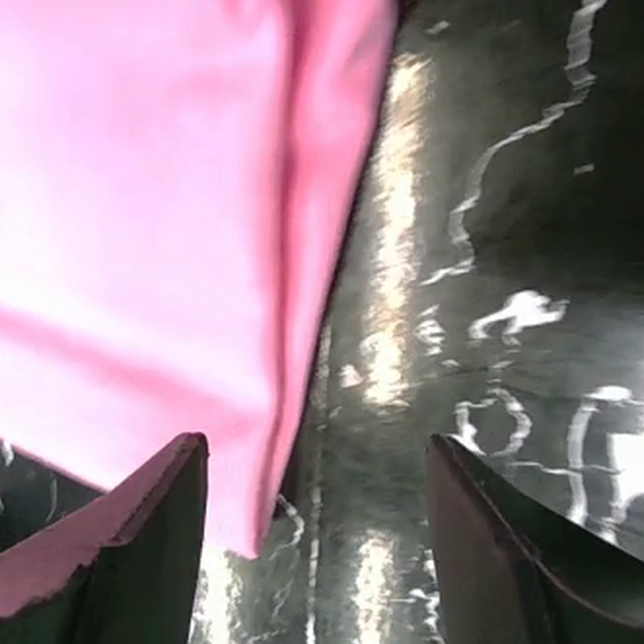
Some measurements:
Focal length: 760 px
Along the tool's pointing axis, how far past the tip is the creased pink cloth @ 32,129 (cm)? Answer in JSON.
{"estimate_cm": 9.5}

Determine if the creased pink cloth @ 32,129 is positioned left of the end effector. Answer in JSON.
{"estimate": true}

